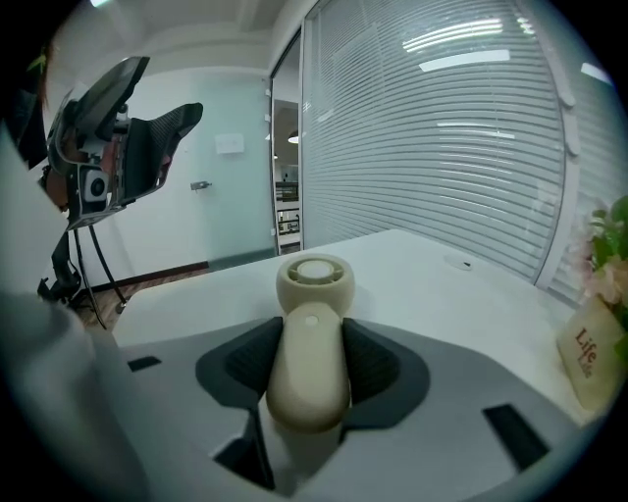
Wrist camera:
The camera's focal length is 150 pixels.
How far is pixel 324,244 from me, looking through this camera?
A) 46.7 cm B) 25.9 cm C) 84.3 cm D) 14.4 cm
C
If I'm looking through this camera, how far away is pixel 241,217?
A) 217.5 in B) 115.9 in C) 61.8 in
C
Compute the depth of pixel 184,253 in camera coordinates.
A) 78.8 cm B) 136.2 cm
B
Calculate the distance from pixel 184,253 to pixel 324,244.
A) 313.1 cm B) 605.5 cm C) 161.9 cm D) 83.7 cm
C
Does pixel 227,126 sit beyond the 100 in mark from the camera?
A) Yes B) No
B
